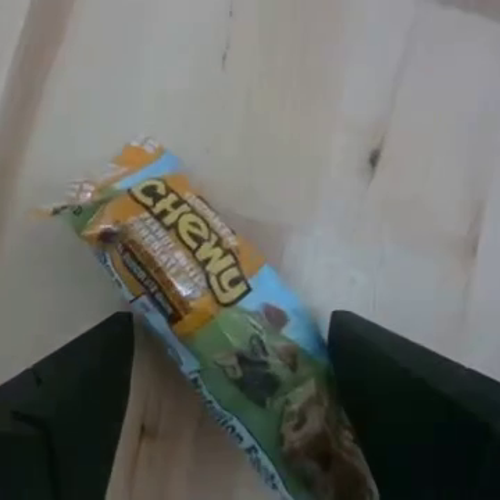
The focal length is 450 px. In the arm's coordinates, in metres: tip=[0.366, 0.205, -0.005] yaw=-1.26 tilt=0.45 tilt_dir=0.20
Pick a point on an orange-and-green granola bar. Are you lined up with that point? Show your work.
Orange-and-green granola bar: at (182, 271)
Going straight down, the gripper lands at: (233, 330)
Gap right in the image ≈ -0.013 m
Gap up in the image ≈ 0.014 m
Image right, in the arm's axes = (cos(yaw), sin(yaw)) = (cos(-1.26), sin(-1.26)) = (0.306, -0.952)
Image up, in the arm's axes = (-sin(yaw), cos(yaw)) = (0.952, 0.306)
Move = gap right * image right + gap up * image up = -0.013 * (0.306, -0.952) + 0.014 * (0.952, 0.306) = (0.009, 0.017) m
Goal = tip + move = (0.366, 0.205) + (0.009, 0.017) = (0.375, 0.222) m
Distance to move = sqrt(0.009^2 + 0.017^2) = 0.019 m
Lined up (within 0.02 m)? 0.019 < 0.02, so yes
